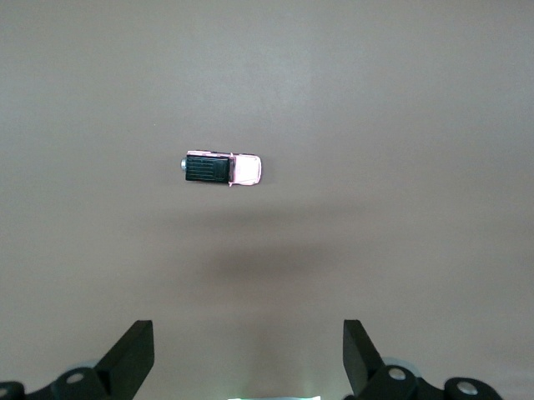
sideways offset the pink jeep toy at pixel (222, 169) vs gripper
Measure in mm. 66 left
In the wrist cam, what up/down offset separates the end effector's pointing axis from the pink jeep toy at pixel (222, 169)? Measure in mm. 85 up
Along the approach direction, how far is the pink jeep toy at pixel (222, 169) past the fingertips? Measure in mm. 367
